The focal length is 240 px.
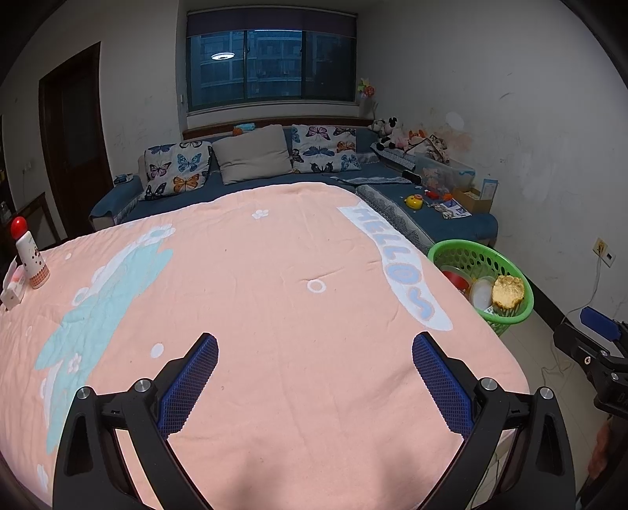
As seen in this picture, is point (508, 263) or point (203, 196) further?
point (203, 196)

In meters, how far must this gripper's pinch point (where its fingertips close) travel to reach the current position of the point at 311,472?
0.143

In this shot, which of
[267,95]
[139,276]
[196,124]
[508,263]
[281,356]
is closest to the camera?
[281,356]

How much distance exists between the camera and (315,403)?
0.209 metres

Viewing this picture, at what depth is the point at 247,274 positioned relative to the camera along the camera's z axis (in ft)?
1.195

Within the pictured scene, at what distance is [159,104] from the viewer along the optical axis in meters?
1.411

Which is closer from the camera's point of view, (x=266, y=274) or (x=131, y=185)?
(x=266, y=274)

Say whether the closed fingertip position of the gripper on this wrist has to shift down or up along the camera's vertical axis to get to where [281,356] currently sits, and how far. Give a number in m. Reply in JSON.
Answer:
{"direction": "down", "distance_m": 0.064}

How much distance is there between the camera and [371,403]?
0.207m

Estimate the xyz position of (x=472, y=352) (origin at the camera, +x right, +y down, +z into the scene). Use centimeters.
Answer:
(20.2, 10.8, 24.5)

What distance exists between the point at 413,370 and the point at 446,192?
1614mm

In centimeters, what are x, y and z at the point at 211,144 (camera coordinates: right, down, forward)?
(-83.7, -100.6, 168.8)

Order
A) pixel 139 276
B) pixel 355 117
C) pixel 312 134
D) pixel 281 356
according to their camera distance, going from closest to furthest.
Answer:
pixel 281 356 → pixel 139 276 → pixel 312 134 → pixel 355 117

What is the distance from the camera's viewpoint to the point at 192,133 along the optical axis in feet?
6.115

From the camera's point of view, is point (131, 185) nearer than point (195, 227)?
No

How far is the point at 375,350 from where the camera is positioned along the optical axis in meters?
0.259

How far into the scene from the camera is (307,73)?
2231 millimetres

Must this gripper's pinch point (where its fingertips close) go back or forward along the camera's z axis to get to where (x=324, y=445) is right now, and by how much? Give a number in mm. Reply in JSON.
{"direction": "forward", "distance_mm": 43}

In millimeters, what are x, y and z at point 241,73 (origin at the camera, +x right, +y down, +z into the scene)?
(-819, -2225, 2030)

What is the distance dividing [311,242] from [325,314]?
170 millimetres

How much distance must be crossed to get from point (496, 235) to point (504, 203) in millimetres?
238

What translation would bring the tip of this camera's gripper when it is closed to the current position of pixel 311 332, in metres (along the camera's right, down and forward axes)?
(-0.002, 0.043, 0.151)

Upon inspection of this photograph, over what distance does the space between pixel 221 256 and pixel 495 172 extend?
1775 mm

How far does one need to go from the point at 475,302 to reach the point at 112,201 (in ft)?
6.250

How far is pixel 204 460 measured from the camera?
0.150m

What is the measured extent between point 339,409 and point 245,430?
92mm

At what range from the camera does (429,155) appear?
1651 mm
